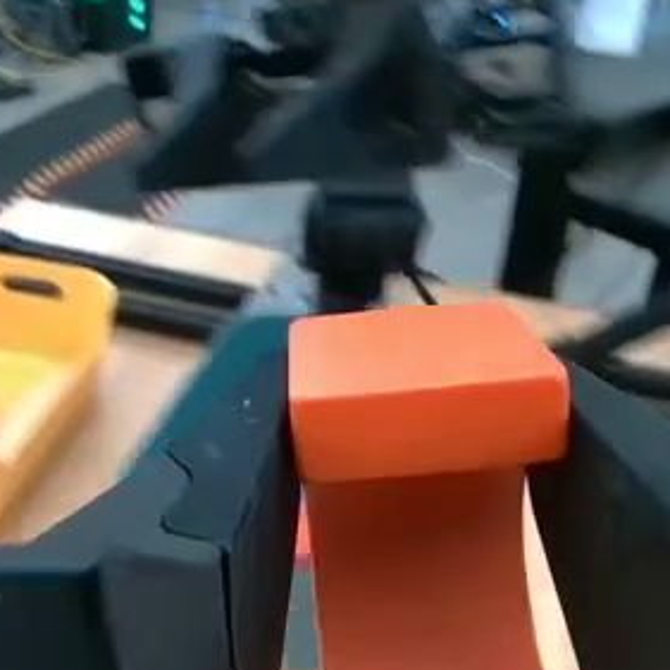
(1) How wide do my fingers need to spread to hold the red-orange notched block at x=430, y=387? Roughly is fine.
Solution: Looks like 30 mm.
(2) What's the depth of the red-orange notched block at x=430, y=387 in this frame? Roughly is fine.
Solution: The camera is 81 mm from the red-orange notched block at x=430, y=387.
